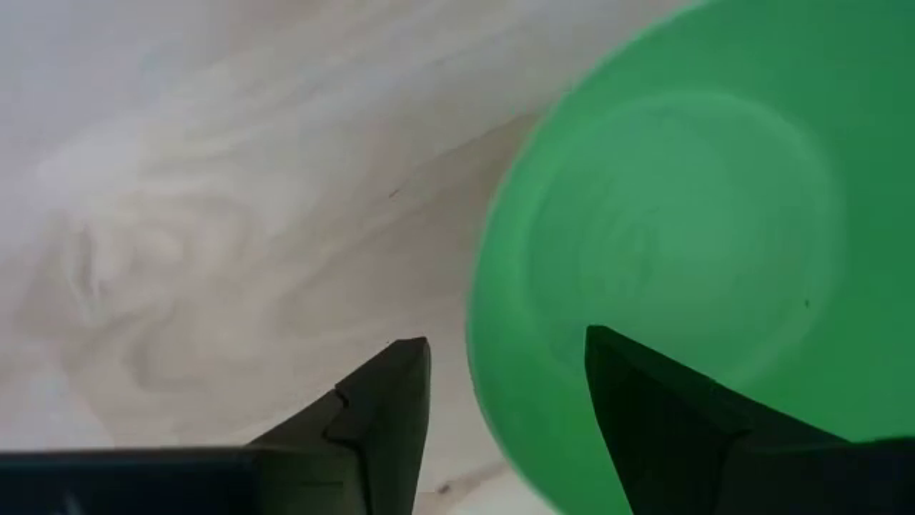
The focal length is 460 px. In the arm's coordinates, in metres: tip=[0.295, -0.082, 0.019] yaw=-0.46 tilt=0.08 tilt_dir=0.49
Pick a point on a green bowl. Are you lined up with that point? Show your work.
Green bowl: at (704, 213)
Going straight down, the gripper lands at: (497, 319)
Gap right in the image ≈ 0.057 m
Gap up in the image ≈ 0.026 m
Image right, in the arm's axes = (cos(yaw), sin(yaw)) = (cos(-0.46), sin(-0.46)) = (0.896, -0.444)
Image up, in the arm's axes = (-sin(yaw), cos(yaw)) = (0.444, 0.896)
Move = gap right × image right + gap up × image up = 0.057 × (0.896, -0.444) + 0.026 × (0.444, 0.896) = (0.063, -0.002) m
Goal = tip + move = (0.295, -0.082) + (0.063, -0.002) = (0.358, -0.084) m
Length of the move = √(0.063² + (-0.002)²) = 0.063 m
Lined up (within 0.02 m)? 0.063 ≥ 0.02, so no
